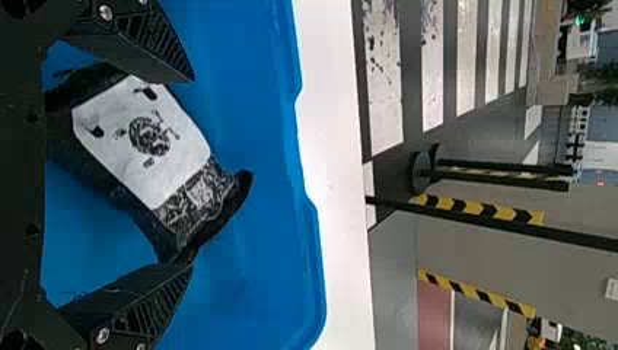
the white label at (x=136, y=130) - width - 64 mm
